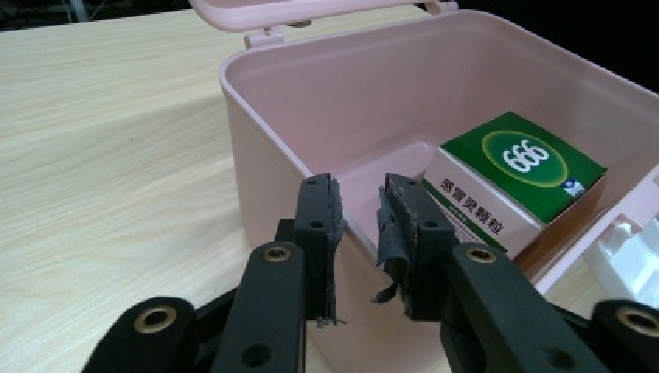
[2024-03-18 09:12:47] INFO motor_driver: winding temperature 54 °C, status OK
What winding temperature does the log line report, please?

54 °C

What is the true 3D distance from the box wall at pixel (x=264, y=140) to the point at (x=66, y=333) (m)?

0.171

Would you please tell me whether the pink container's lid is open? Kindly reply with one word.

Yes

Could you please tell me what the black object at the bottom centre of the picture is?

A two-fingered gripper

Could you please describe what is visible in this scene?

A black two-fingered gripper with worn, torn padding on its tips reaches toward an open pink plastic bin on a light wood-grain table. Inside the bin is a green and white box marked 999 with Chinese writing on its side. A white object is partly visible at the right edge.

If I'm looking through this camera, how far away is the box wall at pixel (x=264, y=140) (m)?

0.120

